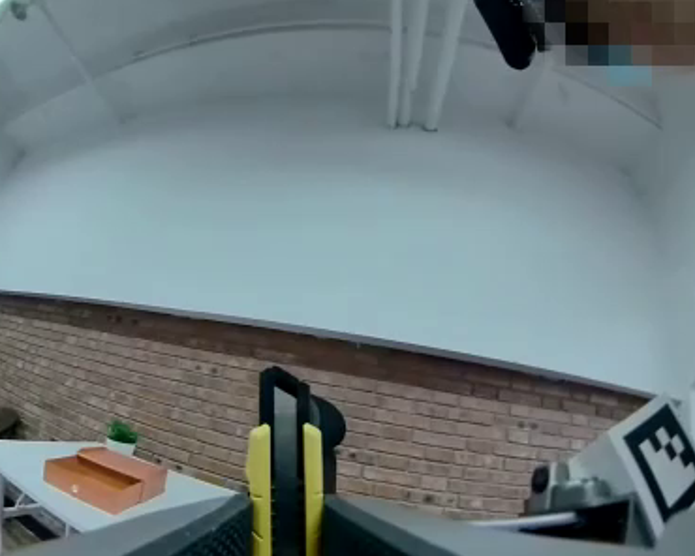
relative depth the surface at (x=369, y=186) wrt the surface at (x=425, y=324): 37 centimetres
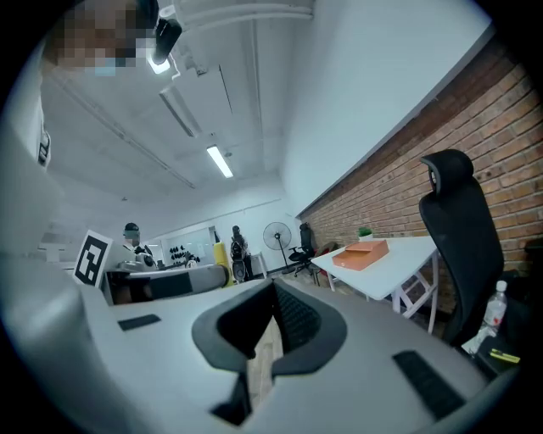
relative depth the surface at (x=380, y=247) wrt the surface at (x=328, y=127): -55 centimetres
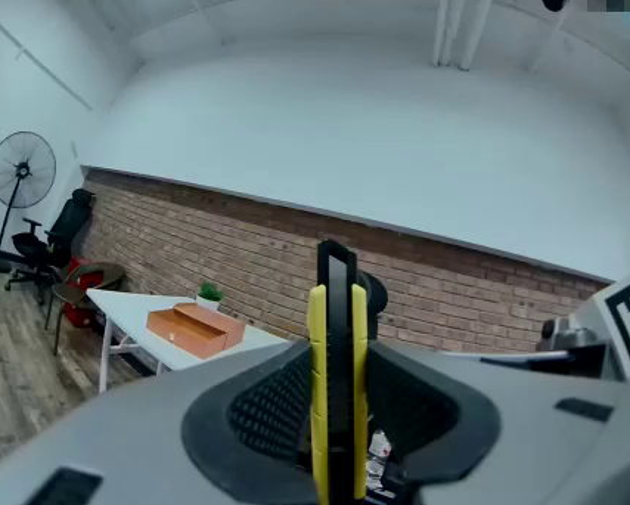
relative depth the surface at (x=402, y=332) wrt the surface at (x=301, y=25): -45 centimetres
